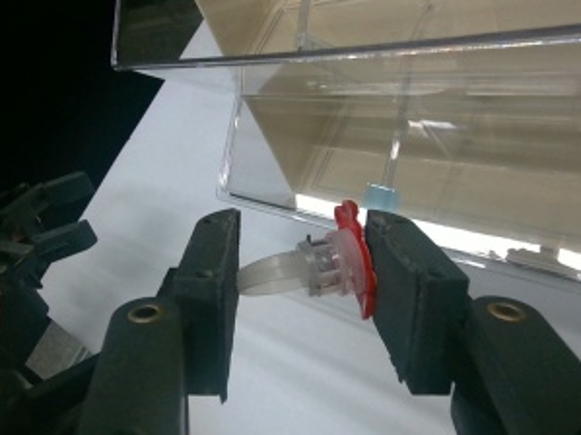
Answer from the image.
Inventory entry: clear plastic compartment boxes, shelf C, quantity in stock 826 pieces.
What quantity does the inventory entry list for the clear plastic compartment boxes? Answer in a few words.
826 pieces
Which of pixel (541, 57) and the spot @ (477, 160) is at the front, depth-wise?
pixel (541, 57)
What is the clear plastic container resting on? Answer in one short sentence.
The clear plastic container is resting on a white surface.
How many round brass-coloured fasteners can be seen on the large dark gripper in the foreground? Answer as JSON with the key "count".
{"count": 2}
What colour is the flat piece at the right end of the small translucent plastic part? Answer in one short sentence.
The flat piece is red.
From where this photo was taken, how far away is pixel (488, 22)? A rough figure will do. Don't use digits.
twenty-one centimetres
